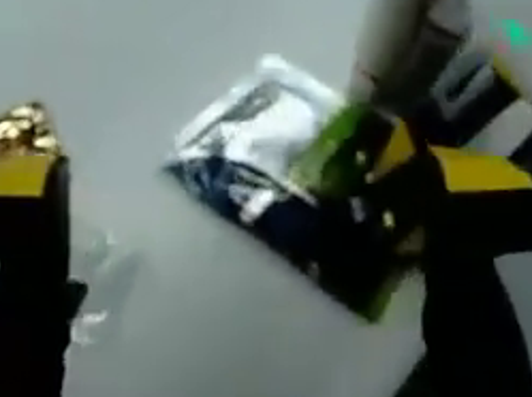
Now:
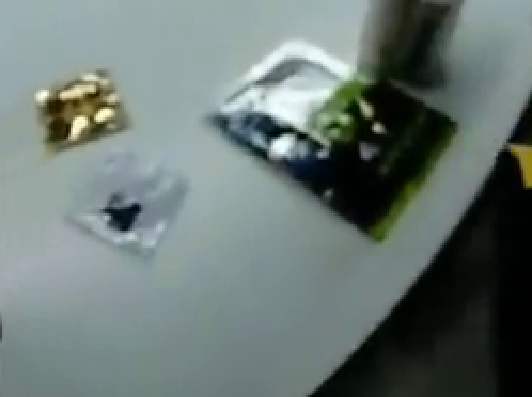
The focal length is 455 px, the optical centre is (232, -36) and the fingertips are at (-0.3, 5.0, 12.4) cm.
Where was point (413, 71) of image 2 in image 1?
[410, 100]
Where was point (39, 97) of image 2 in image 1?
out of view
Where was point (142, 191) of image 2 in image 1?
[87, 265]
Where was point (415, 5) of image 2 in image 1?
[423, 27]
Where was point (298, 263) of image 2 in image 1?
[274, 354]
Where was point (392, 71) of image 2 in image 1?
[388, 102]
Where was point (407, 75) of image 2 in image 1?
[401, 104]
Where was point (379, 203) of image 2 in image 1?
[373, 276]
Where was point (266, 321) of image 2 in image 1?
out of view
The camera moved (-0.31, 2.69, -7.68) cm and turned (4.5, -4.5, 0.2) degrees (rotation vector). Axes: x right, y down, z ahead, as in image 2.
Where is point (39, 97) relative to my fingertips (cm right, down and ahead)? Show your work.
In image 1: out of view, so can't triangulate
Depth ~ 32.5 cm
Right of the camera ~ -15.2 cm
Down from the camera ~ 10.5 cm
From the fingertips = (right, down, depth) - fingertips = (-15.2, 10.5, 32.5) - (-0.3, 5.0, 12.4) = (-14.9, 5.5, 20.1) cm
Would closing now pinch that exact spot? no
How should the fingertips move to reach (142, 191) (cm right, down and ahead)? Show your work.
In image 1: (87, 265)
Lens distortion: too large to triangulate
Depth ~ 26.0 cm
Right of the camera ~ -5.8 cm
Down from the camera ~ 14.5 cm
From the fingertips = (right, down, depth) - fingertips = (-5.8, 14.5, 26.0) - (-0.3, 5.0, 12.4) = (-5.5, 9.5, 13.6) cm
Would closing now pinch that exact spot? no
